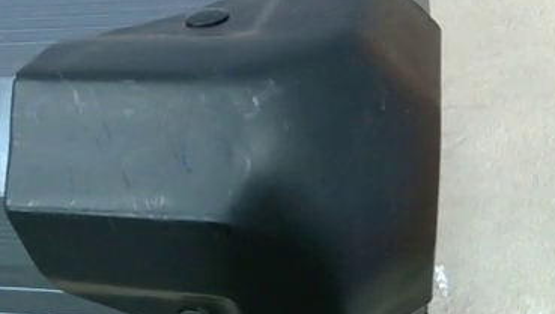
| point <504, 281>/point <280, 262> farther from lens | point <504, 281> |
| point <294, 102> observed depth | 7cm |
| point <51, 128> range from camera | 8cm |
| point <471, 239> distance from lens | 27cm |
